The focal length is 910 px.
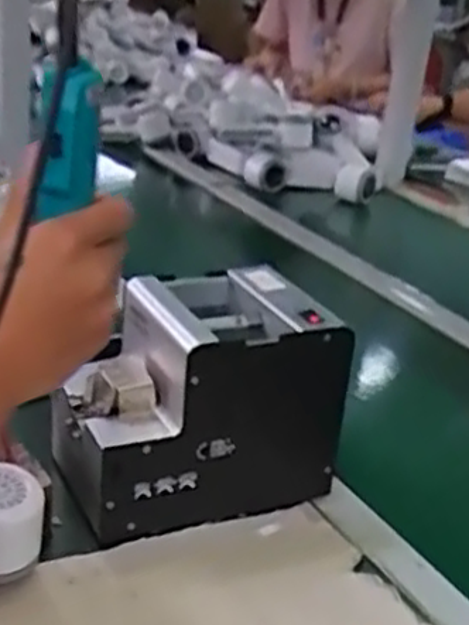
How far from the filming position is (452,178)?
158.8cm

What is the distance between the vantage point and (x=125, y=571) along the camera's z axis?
0.579m

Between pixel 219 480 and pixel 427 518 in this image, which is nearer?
pixel 219 480

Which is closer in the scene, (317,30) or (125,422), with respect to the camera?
(125,422)

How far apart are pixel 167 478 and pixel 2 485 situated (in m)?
0.116

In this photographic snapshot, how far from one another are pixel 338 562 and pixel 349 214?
932 millimetres

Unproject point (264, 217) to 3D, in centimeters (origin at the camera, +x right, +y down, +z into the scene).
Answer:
(4.9, -15.3, 150.6)

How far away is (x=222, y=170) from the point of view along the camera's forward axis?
5.075 feet

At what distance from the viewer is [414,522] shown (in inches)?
58.22

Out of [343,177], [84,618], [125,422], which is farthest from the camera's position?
[343,177]

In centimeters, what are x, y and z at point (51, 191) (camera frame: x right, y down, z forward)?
(-9.9, -6.4, 49.6)

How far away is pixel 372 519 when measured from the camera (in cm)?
65.4

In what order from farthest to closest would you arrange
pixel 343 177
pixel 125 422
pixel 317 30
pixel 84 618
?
pixel 317 30
pixel 343 177
pixel 125 422
pixel 84 618

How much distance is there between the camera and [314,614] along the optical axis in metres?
0.550

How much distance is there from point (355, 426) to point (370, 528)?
105.9 centimetres

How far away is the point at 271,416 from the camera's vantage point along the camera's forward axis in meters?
0.614

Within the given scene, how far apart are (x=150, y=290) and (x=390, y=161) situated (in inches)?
38.32

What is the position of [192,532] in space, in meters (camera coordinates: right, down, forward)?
(-0.029, 0.152, 0.620)

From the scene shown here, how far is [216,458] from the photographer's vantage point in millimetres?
610

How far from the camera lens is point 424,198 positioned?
146.6 centimetres

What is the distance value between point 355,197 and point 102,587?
989 mm

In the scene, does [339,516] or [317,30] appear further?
[317,30]

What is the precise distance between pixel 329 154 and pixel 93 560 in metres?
1.091
